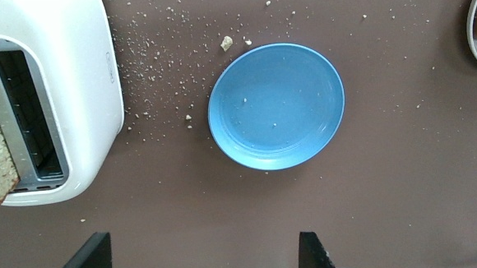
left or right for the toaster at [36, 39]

Looks like left.

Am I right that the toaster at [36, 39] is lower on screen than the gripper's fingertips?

No.

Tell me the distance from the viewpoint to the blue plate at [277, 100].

0.469 metres.

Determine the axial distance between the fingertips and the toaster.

0.100 metres more.

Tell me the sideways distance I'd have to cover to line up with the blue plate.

Around 0.085 metres right.

